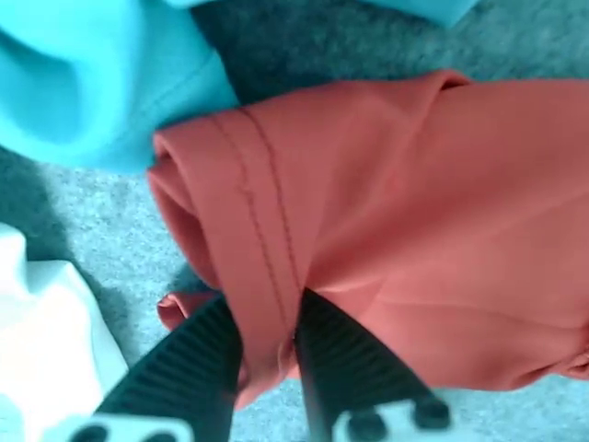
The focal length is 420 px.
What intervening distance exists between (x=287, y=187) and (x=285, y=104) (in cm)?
2.0

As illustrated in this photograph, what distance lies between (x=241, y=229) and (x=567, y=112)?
9.7cm

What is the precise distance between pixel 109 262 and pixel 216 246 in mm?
79

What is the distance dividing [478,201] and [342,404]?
0.264ft

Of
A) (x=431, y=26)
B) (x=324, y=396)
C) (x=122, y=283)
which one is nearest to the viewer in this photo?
(x=324, y=396)

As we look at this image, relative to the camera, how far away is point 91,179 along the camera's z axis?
0.440 ft

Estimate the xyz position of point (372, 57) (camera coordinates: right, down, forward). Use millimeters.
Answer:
(26, -48, 126)

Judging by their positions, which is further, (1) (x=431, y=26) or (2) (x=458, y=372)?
(2) (x=458, y=372)

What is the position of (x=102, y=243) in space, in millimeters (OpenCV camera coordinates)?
(-66, 9, 153)

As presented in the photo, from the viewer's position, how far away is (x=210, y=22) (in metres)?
0.120

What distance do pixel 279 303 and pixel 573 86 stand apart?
0.104 m

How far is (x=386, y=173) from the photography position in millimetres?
122

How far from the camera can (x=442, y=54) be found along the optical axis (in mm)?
125

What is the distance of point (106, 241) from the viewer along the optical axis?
0.500ft

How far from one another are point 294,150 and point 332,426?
2.37 inches

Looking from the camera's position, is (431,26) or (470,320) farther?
(470,320)

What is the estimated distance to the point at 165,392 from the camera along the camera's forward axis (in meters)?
0.085

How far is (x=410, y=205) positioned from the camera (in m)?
0.133

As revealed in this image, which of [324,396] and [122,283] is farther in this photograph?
[122,283]

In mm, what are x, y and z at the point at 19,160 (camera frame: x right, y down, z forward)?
(-81, -17, 129)

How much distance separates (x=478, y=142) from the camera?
124 millimetres

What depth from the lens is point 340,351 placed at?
95 mm

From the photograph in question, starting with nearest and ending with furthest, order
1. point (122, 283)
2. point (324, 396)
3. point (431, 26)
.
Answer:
point (324, 396)
point (431, 26)
point (122, 283)
